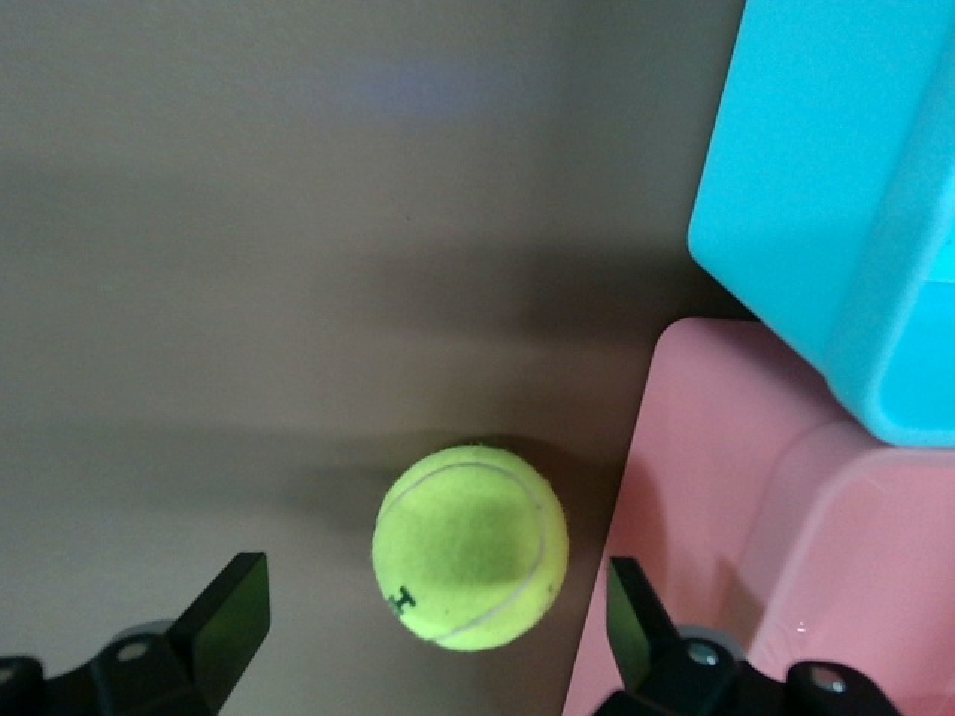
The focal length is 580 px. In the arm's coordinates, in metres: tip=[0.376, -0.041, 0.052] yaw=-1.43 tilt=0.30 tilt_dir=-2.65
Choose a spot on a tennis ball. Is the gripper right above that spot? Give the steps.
Tennis ball: pixel (469, 543)
Where the gripper would land: (440, 542)
Error right in the image: about 0.009 m
Error up in the image: about 0.000 m
Image right, in the arm's axes = (cos(yaw), sin(yaw)) = (cos(-1.43), sin(-1.43)) = (0.140, -0.990)
Image up, in the arm's axes = (-sin(yaw), cos(yaw)) = (0.990, 0.140)
Move = error right * image right + error up * image up = 0.009 * (0.140, -0.990) + 0.000 * (0.990, 0.140) = (0.001, -0.009) m
Goal = tip + move = (0.376, -0.041) + (0.001, -0.009) = (0.377, -0.050) m
Distance to move = sqrt(0.001^2 + (-0.009)^2) = 0.009 m
Lined up (within 0.02 m)? 0.009 < 0.02, so yes
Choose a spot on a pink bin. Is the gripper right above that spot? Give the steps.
Pink bin: pixel (784, 530)
Where the gripper would land: (440, 542)
Error right in the image: about 0.074 m
Error up in the image: about 0.035 m
Image right, in the arm's axes = (cos(yaw), sin(yaw)) = (cos(-1.43), sin(-1.43)) = (0.140, -0.990)
Image up, in the arm's axes = (-sin(yaw), cos(yaw)) = (0.990, 0.140)
Move = error right * image right + error up * image up = 0.074 * (0.140, -0.990) + 0.035 * (0.990, 0.140) = (0.045, -0.068) m
Goal = tip + move = (0.376, -0.041) + (0.045, -0.068) = (0.421, -0.109) m
Distance to move = sqrt(0.045^2 + (-0.068)^2) = 0.082 m
Lined up (within 0.02 m)? 0.082 >= 0.02, so no
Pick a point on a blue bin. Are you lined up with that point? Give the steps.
Blue bin: pixel (824, 220)
Where the gripper would land: (440, 542)
Error right in the image: about 0.086 m
Error up in the image: about 0.098 m
Image right, in the arm's axes = (cos(yaw), sin(yaw)) = (cos(-1.43), sin(-1.43)) = (0.140, -0.990)
Image up, in the arm's axes = (-sin(yaw), cos(yaw)) = (0.990, 0.140)
Move = error right * image right + error up * image up = 0.086 * (0.140, -0.990) + 0.098 * (0.990, 0.140) = (0.109, -0.071) m
Goal = tip + move = (0.376, -0.041) + (0.109, -0.071) = (0.485, -0.112) m
Distance to move = sqrt(0.109^2 + (-0.071)^2) = 0.130 m
Lined up (within 0.02 m)? 0.130 >= 0.02, so no
